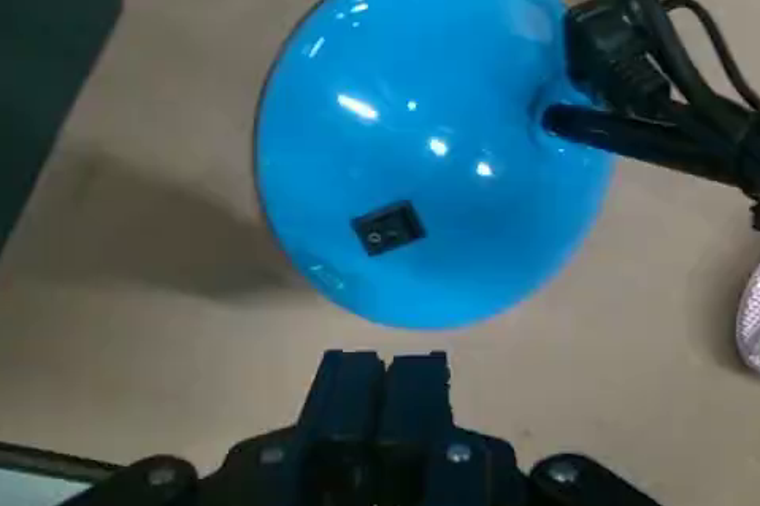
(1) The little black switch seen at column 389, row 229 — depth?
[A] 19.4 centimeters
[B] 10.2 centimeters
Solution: [A] 19.4 centimeters
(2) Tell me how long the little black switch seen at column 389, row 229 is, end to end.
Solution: 2.0 centimeters
